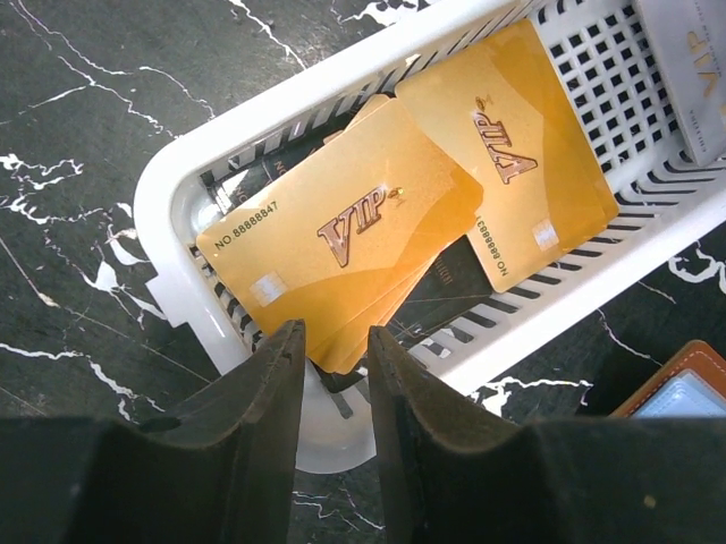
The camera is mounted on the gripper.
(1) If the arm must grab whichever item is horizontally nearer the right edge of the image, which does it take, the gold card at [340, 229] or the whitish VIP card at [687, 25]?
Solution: the whitish VIP card
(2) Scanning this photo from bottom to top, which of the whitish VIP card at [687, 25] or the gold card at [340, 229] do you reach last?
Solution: the whitish VIP card
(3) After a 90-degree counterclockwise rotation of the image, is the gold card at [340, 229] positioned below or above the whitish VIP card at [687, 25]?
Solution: below
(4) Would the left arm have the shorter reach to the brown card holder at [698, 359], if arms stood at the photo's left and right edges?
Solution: no
